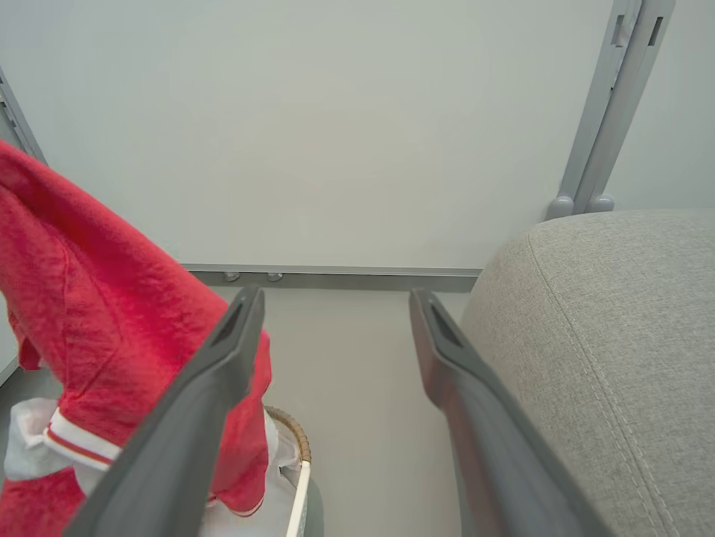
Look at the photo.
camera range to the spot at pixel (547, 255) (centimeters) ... 35.7
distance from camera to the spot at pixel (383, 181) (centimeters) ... 64.7
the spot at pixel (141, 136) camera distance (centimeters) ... 61.2
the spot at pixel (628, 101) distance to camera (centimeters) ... 55.7
